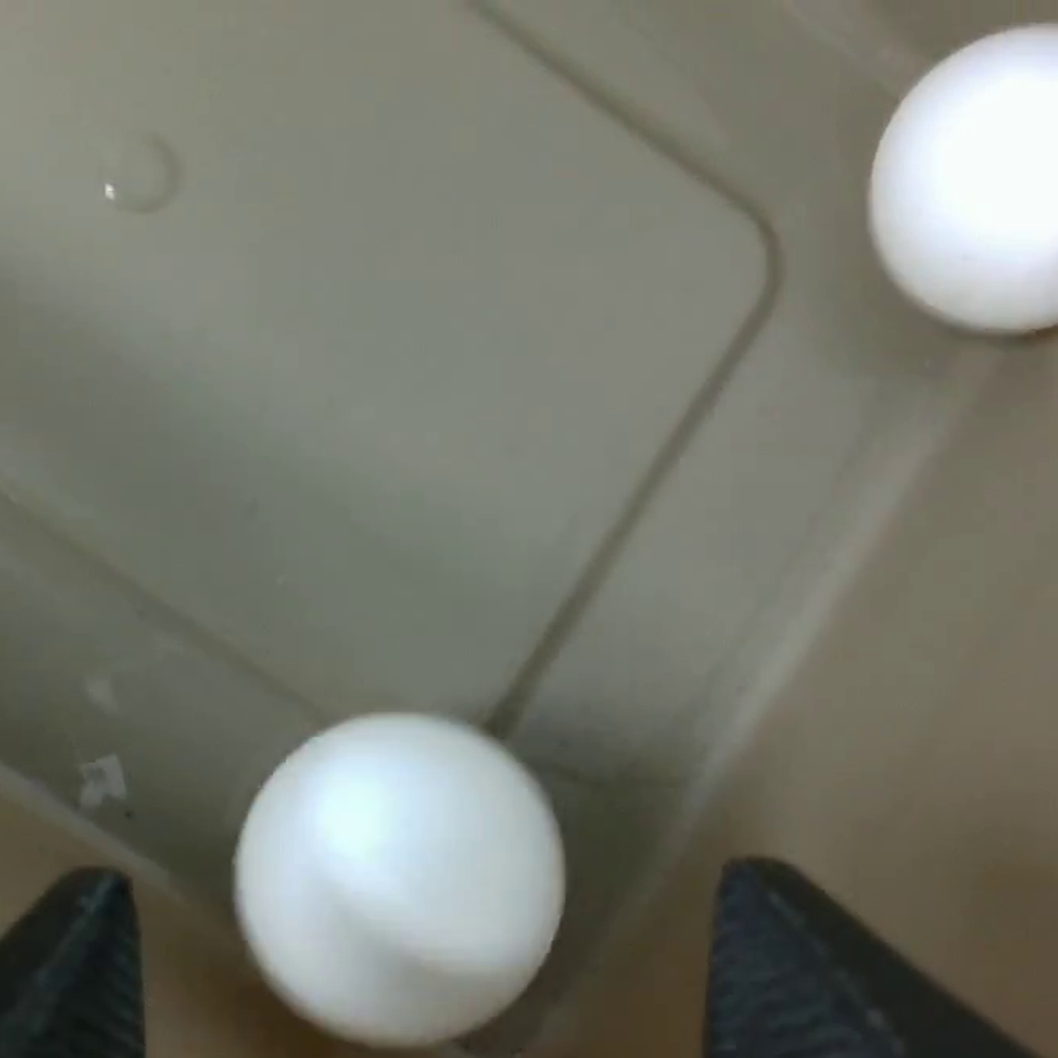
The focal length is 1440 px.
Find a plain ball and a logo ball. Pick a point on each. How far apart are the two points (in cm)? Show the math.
Plain ball: pixel (397, 879), depth ≈ 17.0 cm
Logo ball: pixel (1027, 173), depth ≈ 18.4 cm
Offset in the image plane ≈ 11.8 cm
Depth offset = 18.4 - 17.0 = 1.4 cm
Total distance = √(offset in the image plane² + depth offset²) = √(11.8² + 1.4²) = 11.9 cm
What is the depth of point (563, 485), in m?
0.212
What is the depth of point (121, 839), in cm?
20.1
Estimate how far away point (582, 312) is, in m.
0.213
